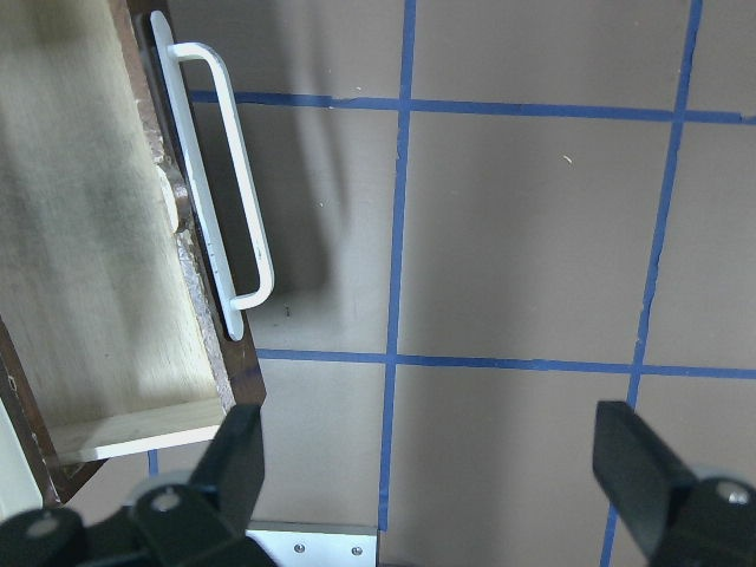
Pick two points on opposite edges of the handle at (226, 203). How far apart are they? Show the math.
Actual size ≈ 16.5 cm
Edges: (188, 42), (251, 307)
Apparent size = √((251 - 188)² + (307 - 42)²) = 272 px
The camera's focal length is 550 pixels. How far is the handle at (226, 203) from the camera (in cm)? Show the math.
Distance from the camera = focal length × actual size / apparent size = 550 × 16.5 / 272 = 33.4 cm
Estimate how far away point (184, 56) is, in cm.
33.1
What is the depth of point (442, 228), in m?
0.494
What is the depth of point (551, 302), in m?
0.513
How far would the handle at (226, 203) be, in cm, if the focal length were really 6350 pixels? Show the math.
Distance from the camera = focal length × actual size / apparent size = 6350 × 16.5 / 272 = 385.2 cm
